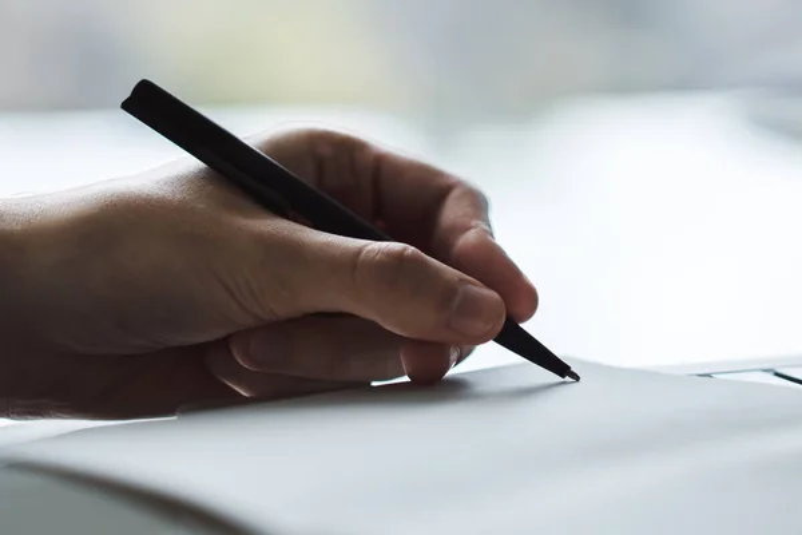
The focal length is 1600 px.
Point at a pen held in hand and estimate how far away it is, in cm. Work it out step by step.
Location: (286, 193)
Edges: (134, 92), (575, 377)
Span in pixels = sqrt((575 - 134)^2 + (377 - 92)^2) = 525 px
Real span ≈ 13.5 cm
Distance = focal length * real span / span in pixels = 1600 * 13.5 / 525 = 41.1 cm
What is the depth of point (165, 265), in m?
0.413
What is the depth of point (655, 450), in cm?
34.6
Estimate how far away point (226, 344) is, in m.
0.458
